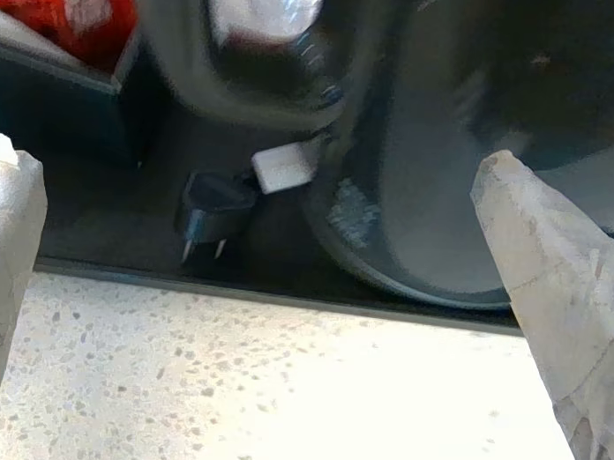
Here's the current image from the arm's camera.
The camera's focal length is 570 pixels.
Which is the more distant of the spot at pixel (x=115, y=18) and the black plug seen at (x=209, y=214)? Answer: The spot at pixel (x=115, y=18).
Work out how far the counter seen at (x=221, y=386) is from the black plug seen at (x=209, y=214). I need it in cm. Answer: 6.6 cm.
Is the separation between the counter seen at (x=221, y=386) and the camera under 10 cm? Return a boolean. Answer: False
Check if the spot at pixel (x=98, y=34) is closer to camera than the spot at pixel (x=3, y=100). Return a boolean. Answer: False
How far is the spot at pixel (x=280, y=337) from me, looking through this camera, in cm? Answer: 22.4 cm.
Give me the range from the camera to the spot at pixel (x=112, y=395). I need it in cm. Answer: 20.4 cm.
